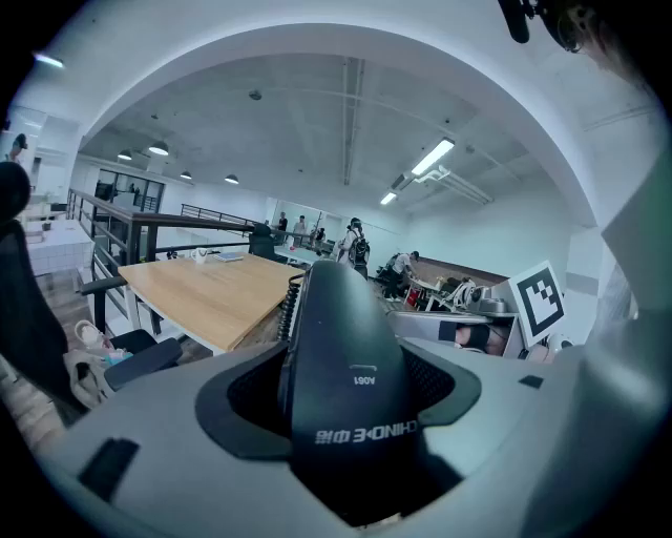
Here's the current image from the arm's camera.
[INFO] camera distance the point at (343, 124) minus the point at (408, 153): -1.5 ft.
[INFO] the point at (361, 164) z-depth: 13.3 ft.
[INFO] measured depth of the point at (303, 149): 12.7 ft.
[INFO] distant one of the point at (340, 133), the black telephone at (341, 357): The point at (340, 133).
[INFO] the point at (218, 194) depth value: 16.5 ft.
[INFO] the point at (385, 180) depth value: 15.0 ft.
